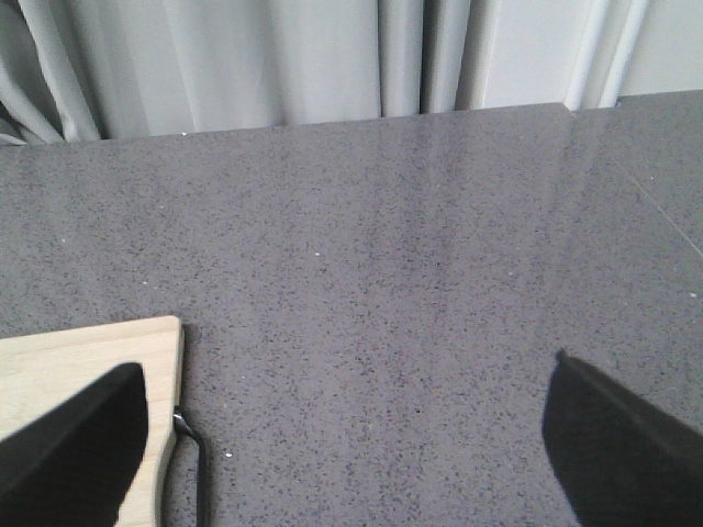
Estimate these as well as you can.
- Would the gripper still be short of the wooden board at (47, 367) after advancing 32 cm in the direction it points?
- No
- Do you need to move left to be aligned with the wooden board at (47, 367)?
- Yes
